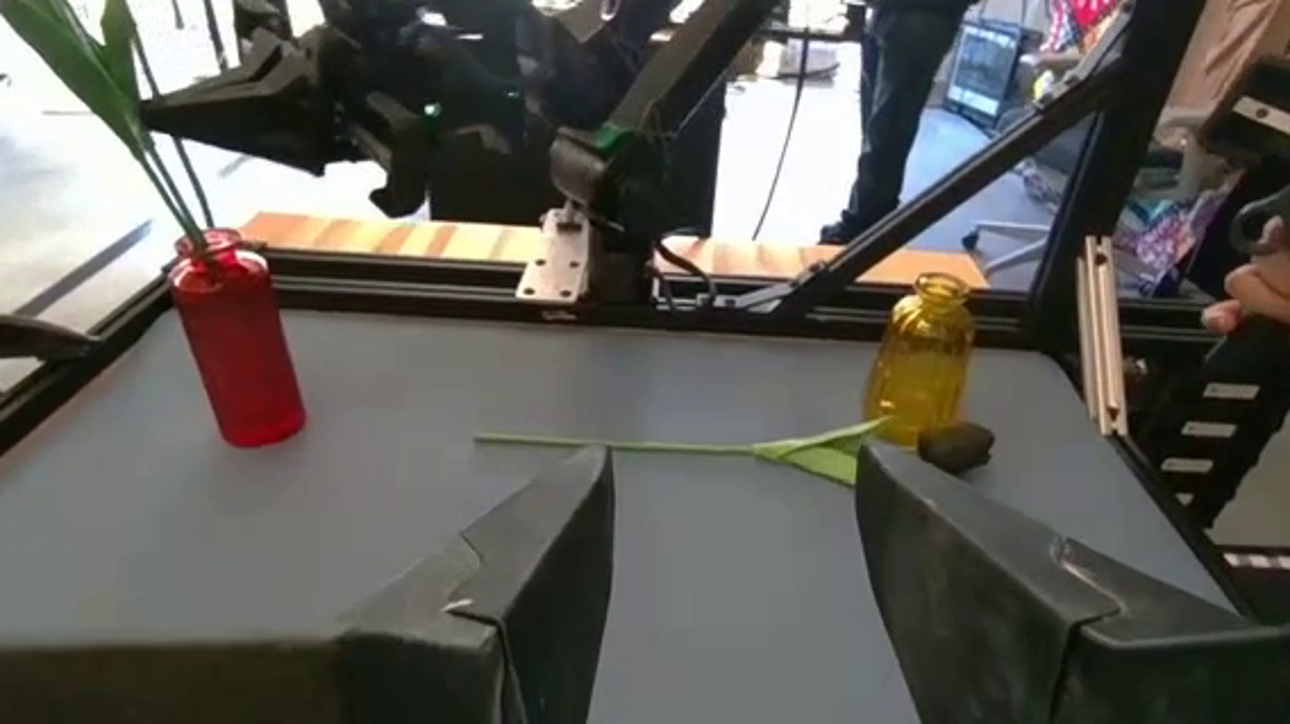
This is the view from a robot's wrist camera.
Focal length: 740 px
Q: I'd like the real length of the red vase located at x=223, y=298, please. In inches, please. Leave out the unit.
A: 5.3
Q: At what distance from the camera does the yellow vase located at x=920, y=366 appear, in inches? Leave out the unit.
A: 19.0
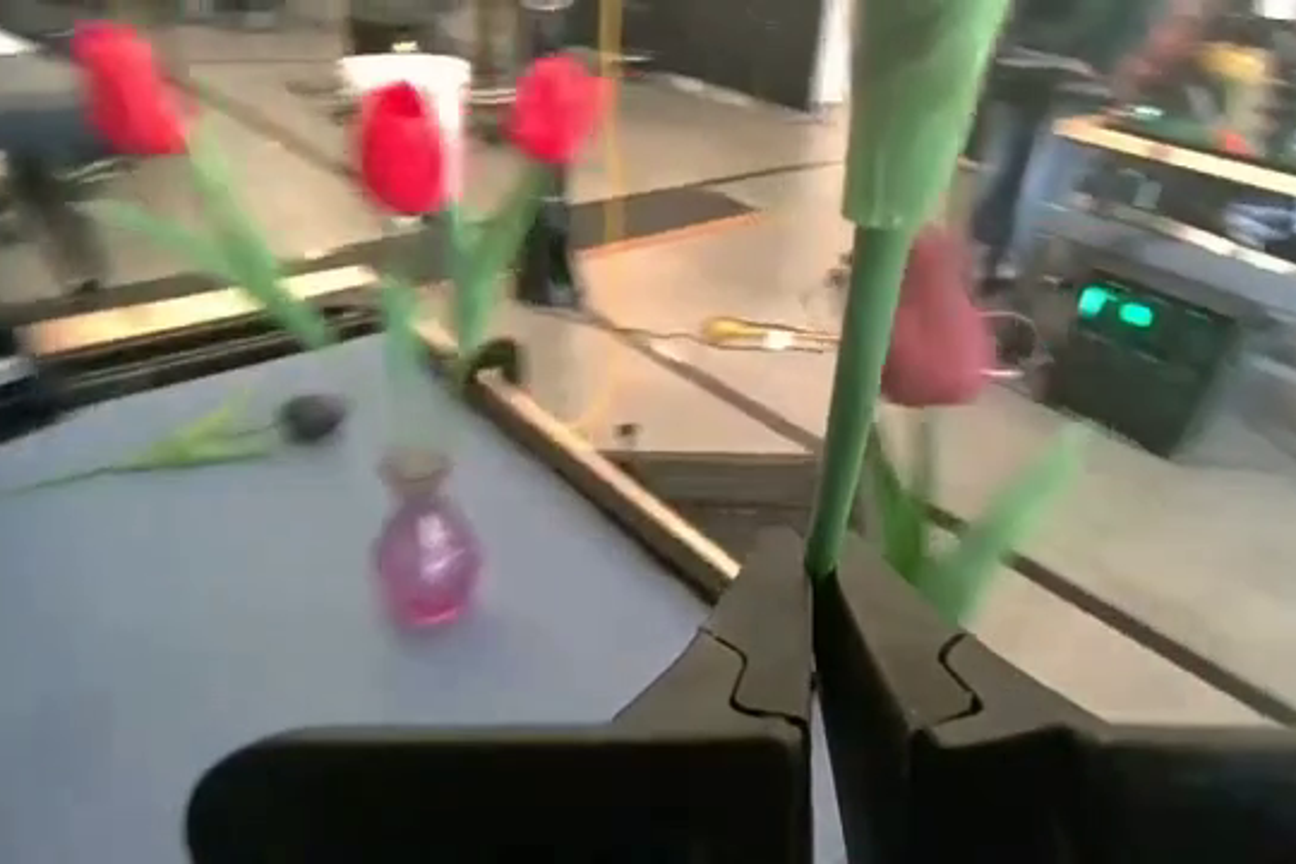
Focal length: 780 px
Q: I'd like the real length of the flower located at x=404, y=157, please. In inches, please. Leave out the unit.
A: 1.8
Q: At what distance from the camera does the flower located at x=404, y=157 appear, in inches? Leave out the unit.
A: 11.0
